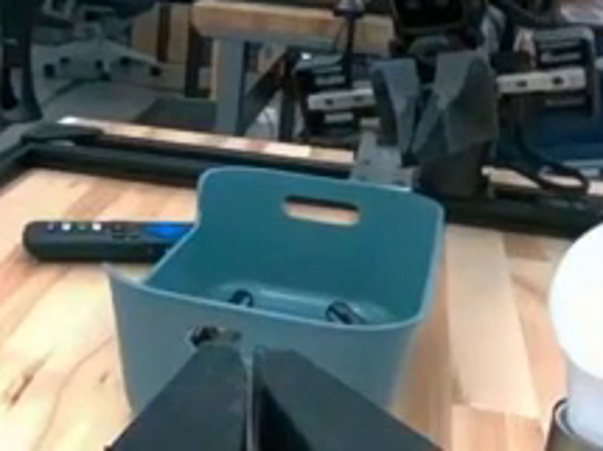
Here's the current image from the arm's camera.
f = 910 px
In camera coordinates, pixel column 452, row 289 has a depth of 60.9 cm.
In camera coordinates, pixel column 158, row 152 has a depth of 78.4 cm.
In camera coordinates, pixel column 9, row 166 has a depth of 72.3 cm.
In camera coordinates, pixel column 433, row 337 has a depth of 54.3 cm.
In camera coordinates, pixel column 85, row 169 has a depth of 75.0 cm.
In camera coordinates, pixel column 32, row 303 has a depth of 50.9 cm.
